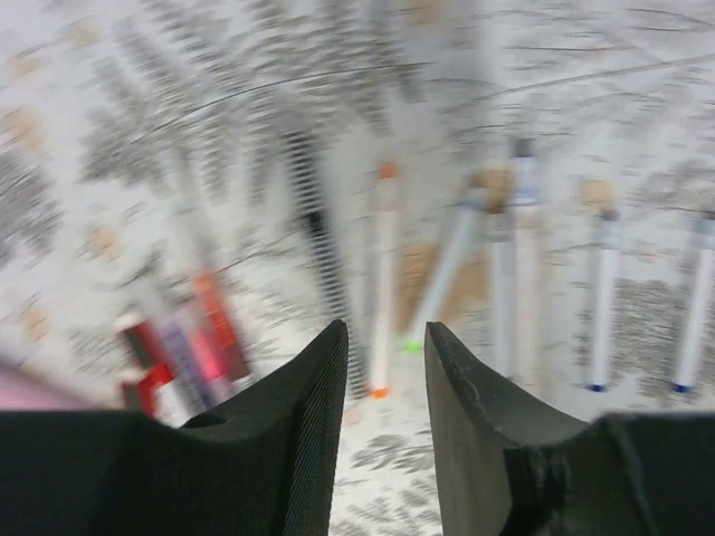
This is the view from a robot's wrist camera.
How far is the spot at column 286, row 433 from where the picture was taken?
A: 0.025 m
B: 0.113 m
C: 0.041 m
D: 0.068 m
D
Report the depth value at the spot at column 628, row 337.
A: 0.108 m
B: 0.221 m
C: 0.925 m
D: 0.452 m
B
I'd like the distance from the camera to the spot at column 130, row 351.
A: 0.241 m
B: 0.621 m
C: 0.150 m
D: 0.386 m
A
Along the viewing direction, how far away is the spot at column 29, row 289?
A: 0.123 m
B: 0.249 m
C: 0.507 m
B
